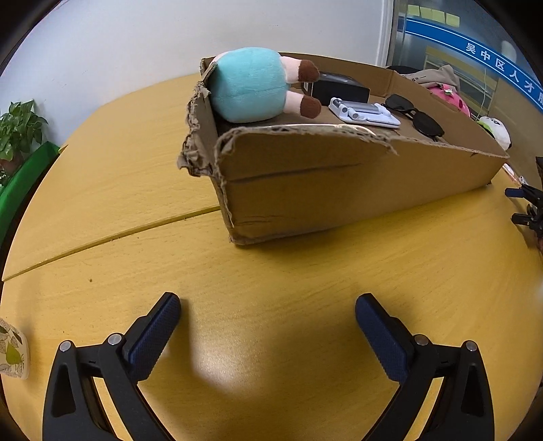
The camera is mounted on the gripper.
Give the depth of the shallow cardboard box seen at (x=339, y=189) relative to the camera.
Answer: The depth is 100 millimetres.
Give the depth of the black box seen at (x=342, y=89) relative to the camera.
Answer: The depth is 260 millimetres.
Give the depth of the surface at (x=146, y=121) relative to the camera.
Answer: The depth is 286 millimetres.
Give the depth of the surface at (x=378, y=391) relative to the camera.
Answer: The depth is 80 millimetres.
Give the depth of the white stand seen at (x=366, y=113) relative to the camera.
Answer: The depth is 241 millimetres.
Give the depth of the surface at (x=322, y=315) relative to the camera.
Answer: The depth is 110 millimetres.
